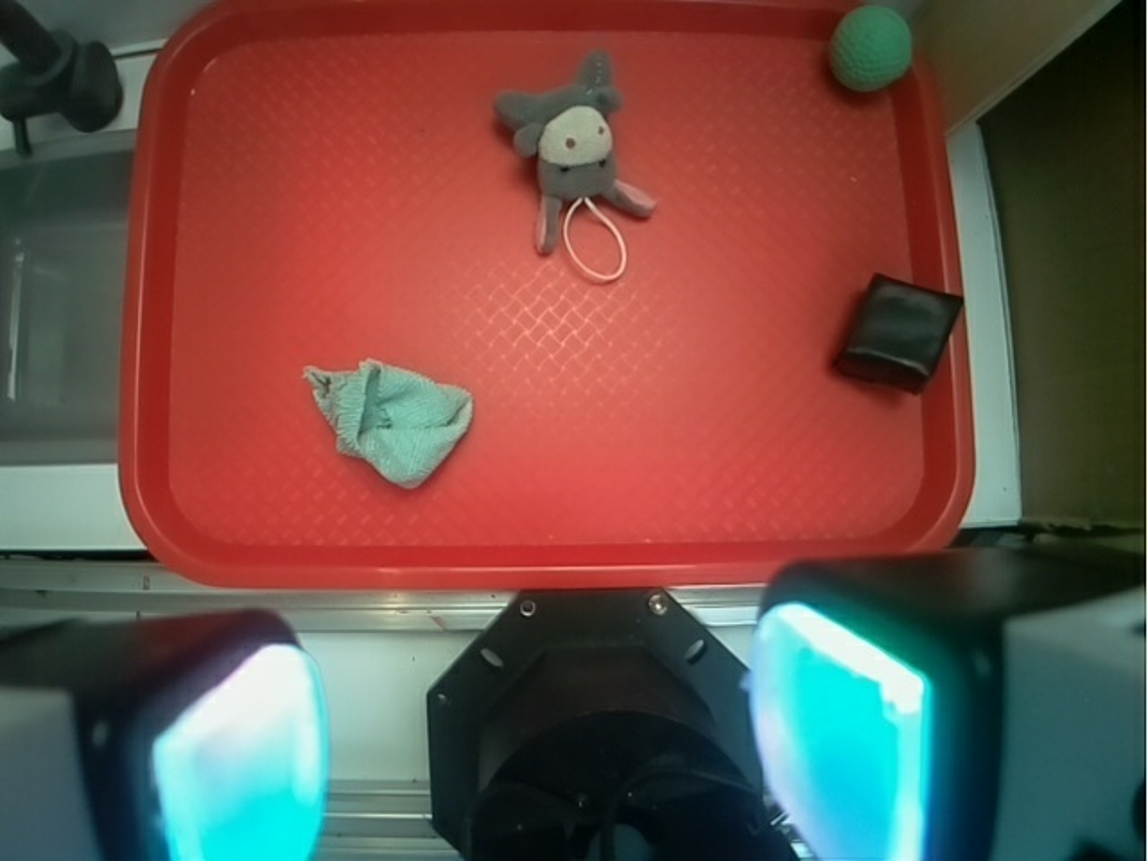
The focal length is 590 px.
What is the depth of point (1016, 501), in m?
0.29
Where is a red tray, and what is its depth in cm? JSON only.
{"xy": [540, 547], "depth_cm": 28.8}
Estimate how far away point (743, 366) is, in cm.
29.7
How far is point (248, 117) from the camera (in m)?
0.30
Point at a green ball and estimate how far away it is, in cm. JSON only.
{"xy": [870, 45], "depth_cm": 27.6}
